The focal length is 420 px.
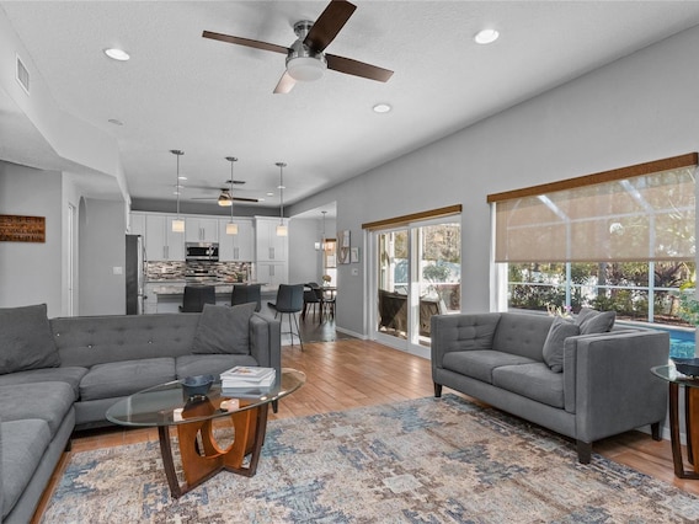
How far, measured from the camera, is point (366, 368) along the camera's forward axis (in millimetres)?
5076

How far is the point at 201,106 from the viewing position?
416cm

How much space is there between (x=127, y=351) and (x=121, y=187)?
134 inches

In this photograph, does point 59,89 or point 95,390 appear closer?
point 95,390

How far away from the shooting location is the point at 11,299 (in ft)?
15.1

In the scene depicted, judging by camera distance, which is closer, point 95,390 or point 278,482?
point 278,482

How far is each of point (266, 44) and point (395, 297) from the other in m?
4.53

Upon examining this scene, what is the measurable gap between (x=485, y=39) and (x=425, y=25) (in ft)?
1.54

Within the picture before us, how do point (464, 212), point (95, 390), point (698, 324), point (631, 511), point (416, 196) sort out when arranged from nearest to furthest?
1. point (631, 511)
2. point (698, 324)
3. point (95, 390)
4. point (464, 212)
5. point (416, 196)

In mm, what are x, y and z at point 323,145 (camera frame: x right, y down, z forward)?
(-345, -1525, 5528)

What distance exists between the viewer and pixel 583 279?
3.70m

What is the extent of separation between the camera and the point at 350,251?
749 cm

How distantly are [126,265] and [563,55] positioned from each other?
6.98 meters

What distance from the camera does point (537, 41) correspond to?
9.57ft

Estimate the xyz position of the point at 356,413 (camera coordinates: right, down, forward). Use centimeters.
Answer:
(6, 126, 349)

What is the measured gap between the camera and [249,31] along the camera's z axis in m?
2.84

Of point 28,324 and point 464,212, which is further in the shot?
point 464,212

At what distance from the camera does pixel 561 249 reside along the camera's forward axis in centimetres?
367

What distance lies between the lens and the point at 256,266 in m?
10.4

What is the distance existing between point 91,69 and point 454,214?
3.82 m

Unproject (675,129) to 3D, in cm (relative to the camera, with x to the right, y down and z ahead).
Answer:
(225, -91, 288)

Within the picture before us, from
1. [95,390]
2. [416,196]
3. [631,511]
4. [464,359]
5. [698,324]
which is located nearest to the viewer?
[631,511]

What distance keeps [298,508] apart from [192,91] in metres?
3.44
